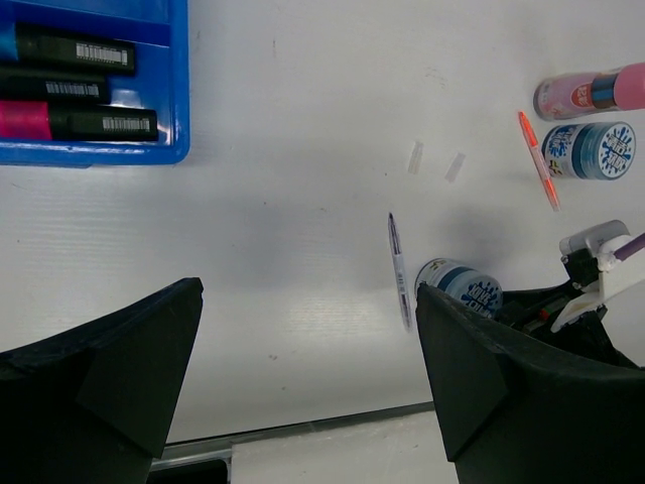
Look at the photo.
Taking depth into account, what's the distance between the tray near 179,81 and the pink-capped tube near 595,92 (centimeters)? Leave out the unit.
39.7
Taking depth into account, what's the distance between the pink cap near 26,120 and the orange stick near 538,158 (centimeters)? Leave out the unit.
51.3
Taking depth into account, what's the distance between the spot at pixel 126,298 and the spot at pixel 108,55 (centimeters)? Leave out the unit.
19.6
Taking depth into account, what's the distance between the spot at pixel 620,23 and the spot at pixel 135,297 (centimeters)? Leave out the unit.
63.9
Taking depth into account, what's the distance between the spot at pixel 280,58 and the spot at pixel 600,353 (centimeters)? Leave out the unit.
35.3
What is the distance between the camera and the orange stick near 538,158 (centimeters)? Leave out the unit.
47.7
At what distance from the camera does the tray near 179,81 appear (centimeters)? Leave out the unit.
25.3
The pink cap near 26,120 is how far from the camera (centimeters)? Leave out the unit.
27.7
